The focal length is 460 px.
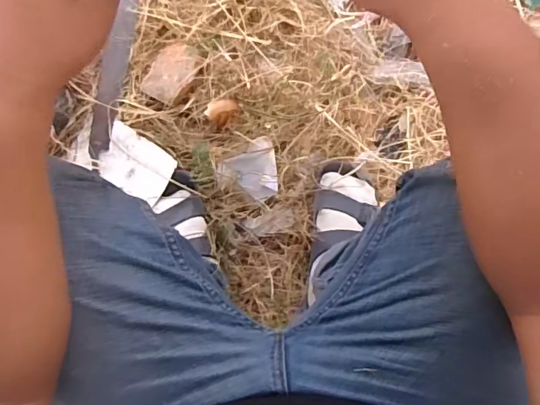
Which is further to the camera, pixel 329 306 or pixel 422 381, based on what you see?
pixel 329 306

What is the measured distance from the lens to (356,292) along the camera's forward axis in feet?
1.37

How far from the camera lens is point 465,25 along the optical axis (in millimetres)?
279

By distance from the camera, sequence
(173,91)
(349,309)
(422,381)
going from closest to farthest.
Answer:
(422,381) → (349,309) → (173,91)

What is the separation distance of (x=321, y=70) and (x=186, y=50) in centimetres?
21.5

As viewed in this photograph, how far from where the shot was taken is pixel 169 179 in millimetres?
718

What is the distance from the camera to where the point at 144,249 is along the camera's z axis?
0.39 m

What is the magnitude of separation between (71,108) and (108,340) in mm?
471

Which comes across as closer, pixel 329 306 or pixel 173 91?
pixel 329 306

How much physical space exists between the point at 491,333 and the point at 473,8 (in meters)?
0.22

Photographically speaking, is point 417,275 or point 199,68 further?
point 199,68

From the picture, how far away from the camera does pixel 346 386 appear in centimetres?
38.9

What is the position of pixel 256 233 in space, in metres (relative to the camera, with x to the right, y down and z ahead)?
(-0.021, 0.048, 0.720)

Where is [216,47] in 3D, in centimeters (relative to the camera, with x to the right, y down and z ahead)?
(-8.4, -24.5, 72.4)

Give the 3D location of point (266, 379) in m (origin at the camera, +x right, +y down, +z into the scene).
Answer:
(-0.003, 0.151, 0.392)

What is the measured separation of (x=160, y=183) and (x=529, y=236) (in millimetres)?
555

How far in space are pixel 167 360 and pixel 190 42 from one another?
518 millimetres

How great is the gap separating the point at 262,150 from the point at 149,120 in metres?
0.20

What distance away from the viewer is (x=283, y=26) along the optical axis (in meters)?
0.75

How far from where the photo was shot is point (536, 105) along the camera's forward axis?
0.27 m

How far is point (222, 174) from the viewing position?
72.8cm

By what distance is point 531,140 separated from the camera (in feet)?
0.89

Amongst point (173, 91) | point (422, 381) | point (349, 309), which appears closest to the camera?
point (422, 381)
